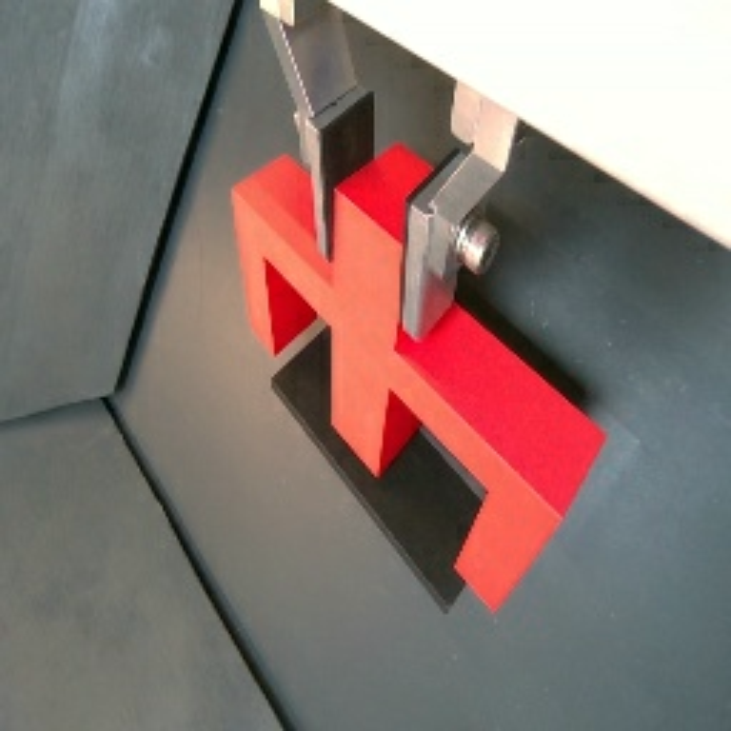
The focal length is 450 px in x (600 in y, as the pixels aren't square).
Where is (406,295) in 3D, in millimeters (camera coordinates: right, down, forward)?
(15, -16, 134)

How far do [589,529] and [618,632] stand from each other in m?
0.034

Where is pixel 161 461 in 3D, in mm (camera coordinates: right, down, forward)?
(-152, 56, 345)

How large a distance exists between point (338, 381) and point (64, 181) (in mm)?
241

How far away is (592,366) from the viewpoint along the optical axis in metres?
0.189

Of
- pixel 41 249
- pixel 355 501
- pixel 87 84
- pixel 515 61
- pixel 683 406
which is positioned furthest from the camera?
pixel 41 249

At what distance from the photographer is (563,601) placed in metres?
0.198

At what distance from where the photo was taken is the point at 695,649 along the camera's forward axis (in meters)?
0.174

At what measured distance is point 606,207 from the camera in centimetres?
18.4

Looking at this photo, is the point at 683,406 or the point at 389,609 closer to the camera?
the point at 683,406

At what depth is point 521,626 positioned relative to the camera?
0.208 metres

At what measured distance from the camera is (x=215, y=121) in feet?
0.983

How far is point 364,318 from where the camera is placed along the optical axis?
15.9 centimetres

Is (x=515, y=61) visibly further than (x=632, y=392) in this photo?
No

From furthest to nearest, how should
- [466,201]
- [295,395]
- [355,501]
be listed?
[355,501] → [295,395] → [466,201]

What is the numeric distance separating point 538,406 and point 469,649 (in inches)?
4.89

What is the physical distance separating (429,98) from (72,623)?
1.113ft

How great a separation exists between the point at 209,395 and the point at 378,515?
163 millimetres

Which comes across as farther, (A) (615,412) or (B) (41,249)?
(B) (41,249)

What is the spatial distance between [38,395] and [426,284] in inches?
14.05

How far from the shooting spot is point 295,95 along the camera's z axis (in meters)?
0.127

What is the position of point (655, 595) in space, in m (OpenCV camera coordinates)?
(0.121, 0.070, 0.180)

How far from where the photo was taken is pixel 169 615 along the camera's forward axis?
30.6cm
